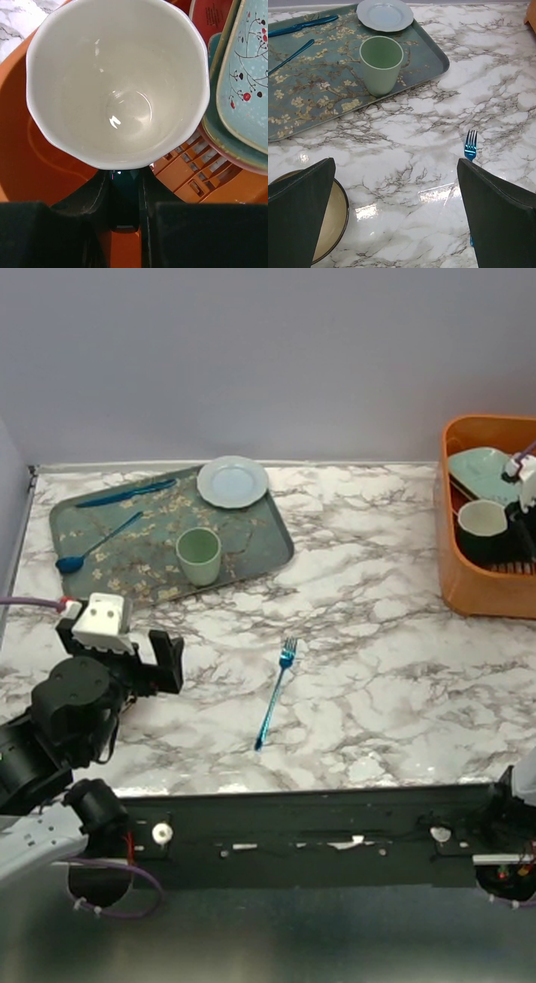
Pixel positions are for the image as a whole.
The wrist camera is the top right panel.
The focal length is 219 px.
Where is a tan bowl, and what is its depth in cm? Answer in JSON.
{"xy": [333, 218], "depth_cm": 35.0}
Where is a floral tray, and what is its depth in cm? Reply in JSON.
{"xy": [309, 95], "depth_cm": 45.3}
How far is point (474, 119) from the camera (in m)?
0.479
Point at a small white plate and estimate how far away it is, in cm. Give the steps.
Pixel: (385, 14)
Edge pixels: (357, 16), (413, 16)
Apparent size = 413 − 357 = 56 px
Actual size ≈ 14.6 cm
Depth = focal length × actual size / apparent size = 219 × 14.6 / 56 = 57.1 cm
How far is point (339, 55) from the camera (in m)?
0.510
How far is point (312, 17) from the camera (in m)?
0.551
